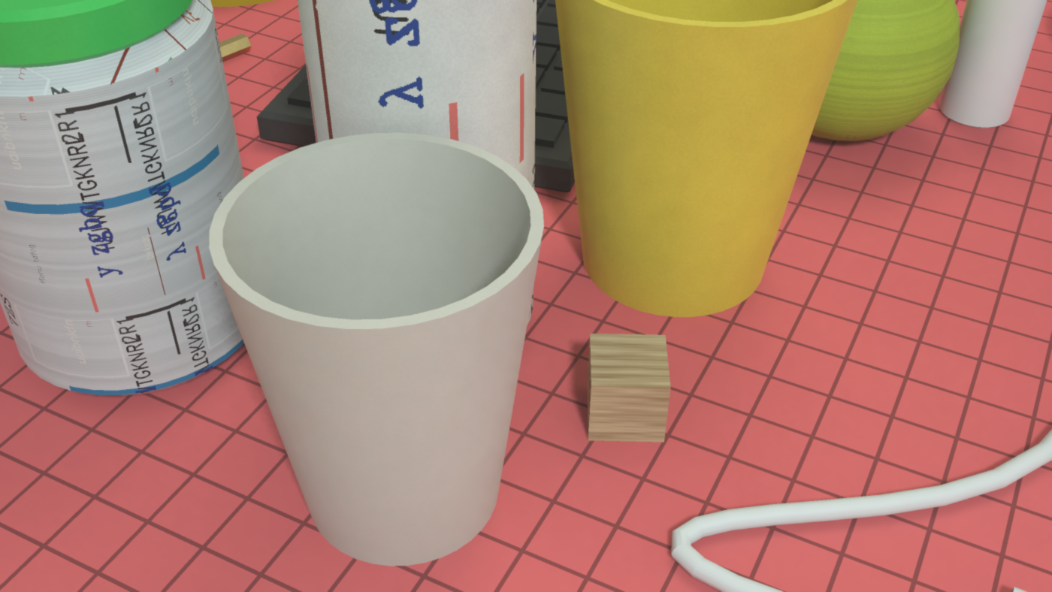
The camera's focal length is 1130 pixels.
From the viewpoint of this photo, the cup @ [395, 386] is 246 mm away.
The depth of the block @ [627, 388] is 321 mm.
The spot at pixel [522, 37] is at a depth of 296 mm.
